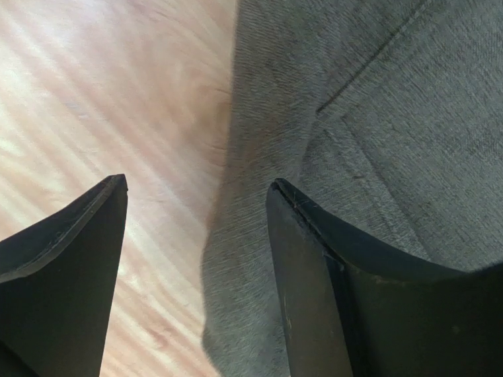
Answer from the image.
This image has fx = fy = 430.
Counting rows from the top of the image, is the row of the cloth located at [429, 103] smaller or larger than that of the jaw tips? smaller
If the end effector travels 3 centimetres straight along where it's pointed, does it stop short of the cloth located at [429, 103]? yes
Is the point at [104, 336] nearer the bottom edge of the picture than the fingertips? yes
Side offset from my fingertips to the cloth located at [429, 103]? 10.7 centimetres to the right
